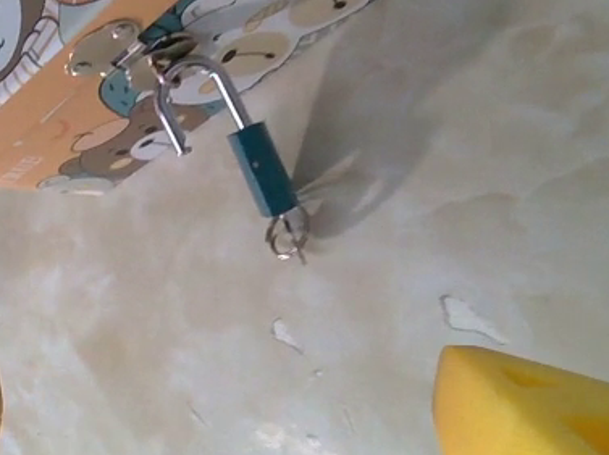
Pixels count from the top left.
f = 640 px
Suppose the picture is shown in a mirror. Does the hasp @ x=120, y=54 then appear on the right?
yes

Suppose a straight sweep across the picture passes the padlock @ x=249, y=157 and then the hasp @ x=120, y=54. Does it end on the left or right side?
left

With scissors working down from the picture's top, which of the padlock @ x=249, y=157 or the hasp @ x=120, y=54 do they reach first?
the hasp

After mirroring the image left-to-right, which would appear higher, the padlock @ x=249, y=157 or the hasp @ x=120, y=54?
the hasp

